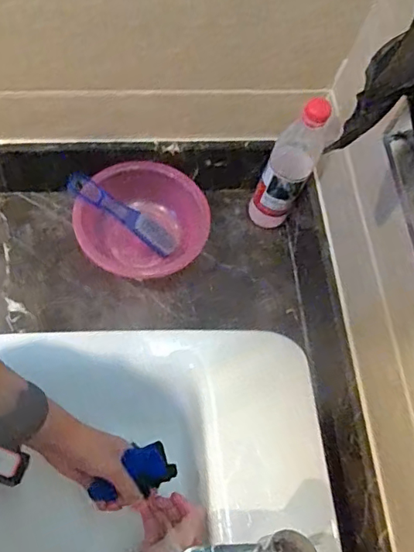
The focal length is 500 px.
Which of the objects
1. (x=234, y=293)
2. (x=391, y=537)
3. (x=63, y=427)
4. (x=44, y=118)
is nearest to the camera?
(x=63, y=427)

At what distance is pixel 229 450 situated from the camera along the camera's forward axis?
57.1 cm

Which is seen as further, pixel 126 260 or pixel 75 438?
pixel 126 260

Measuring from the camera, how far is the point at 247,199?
871mm

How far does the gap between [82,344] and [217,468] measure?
21.8 cm

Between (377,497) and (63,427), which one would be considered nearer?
(63,427)

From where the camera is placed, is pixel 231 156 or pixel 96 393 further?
pixel 231 156

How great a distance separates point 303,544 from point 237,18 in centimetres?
58.1

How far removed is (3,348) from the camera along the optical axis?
58.6 cm

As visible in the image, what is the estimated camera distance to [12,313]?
715mm

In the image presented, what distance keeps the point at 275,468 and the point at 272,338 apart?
160 millimetres

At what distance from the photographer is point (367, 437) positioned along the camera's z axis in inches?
24.20

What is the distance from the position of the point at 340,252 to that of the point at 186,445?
32.6 cm

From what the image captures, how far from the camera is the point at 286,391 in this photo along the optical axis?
607 millimetres

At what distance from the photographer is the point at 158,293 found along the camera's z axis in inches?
30.55

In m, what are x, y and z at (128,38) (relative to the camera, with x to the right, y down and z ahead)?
(-0.100, -0.286, 0.646)

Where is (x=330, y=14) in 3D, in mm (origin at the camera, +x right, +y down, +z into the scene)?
(136, -298, 656)

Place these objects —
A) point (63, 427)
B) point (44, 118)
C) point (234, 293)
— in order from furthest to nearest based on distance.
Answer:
point (234, 293)
point (44, 118)
point (63, 427)

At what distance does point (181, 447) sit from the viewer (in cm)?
57.5

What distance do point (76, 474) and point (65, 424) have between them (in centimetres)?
7.5

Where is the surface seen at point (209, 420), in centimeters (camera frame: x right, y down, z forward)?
(0.1, 17.3, 58.2)

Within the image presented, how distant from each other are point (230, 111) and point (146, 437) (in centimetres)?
46.7

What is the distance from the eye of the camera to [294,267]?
0.827 meters
